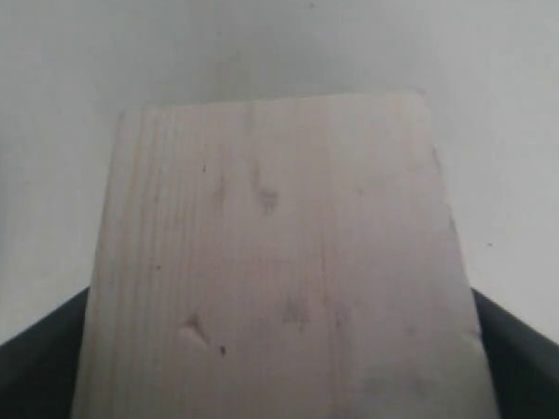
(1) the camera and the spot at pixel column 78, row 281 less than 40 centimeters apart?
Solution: yes
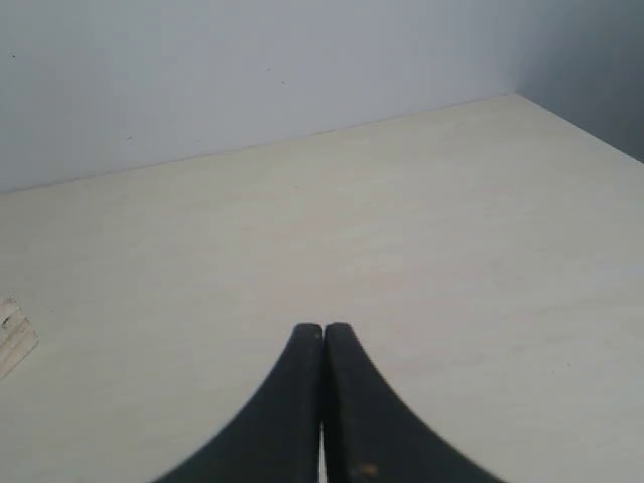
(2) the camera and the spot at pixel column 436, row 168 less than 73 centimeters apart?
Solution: yes
